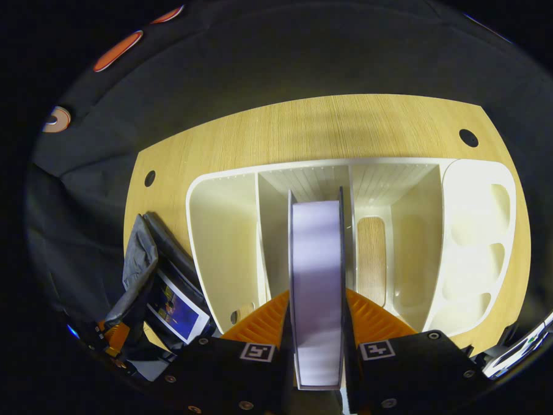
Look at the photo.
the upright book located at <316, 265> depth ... 0.121m
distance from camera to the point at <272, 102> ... 0.405m
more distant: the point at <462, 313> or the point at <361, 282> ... the point at <361, 282>
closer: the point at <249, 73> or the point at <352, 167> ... the point at <352, 167>
